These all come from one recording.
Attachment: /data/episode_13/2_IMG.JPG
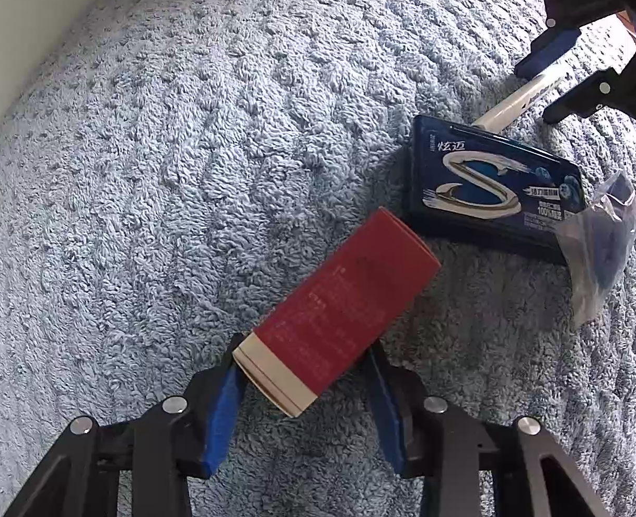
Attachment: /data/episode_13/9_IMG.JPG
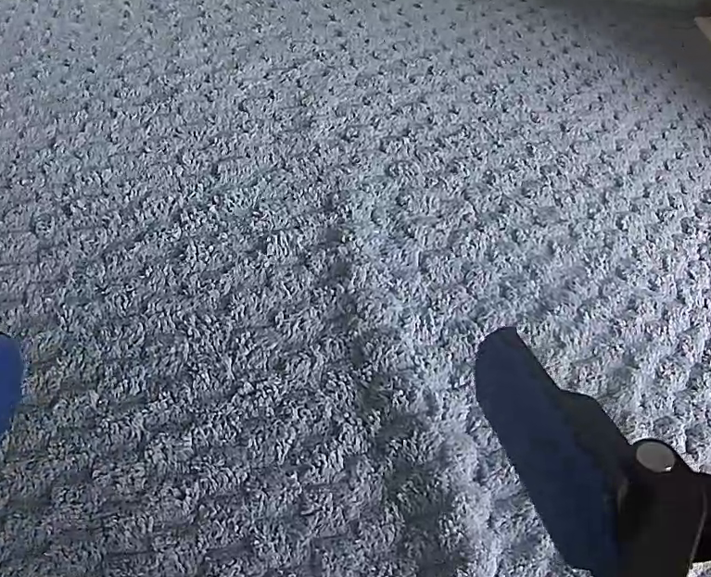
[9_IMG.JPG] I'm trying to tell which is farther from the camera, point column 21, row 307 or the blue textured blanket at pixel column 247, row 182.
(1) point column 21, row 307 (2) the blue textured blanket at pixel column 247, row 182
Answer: 2
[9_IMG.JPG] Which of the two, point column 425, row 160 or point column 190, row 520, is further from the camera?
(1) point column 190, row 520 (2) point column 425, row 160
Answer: 2
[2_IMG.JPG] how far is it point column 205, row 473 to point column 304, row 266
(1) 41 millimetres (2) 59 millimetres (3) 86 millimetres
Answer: 3
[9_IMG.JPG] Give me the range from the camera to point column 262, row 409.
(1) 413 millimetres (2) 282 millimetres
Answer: 2
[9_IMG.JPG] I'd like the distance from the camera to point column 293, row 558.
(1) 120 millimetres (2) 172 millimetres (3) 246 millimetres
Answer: 3
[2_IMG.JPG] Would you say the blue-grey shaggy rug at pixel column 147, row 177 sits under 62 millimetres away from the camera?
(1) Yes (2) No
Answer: 2
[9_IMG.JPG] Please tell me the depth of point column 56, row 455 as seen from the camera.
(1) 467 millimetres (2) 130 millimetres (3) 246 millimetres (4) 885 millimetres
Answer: 3
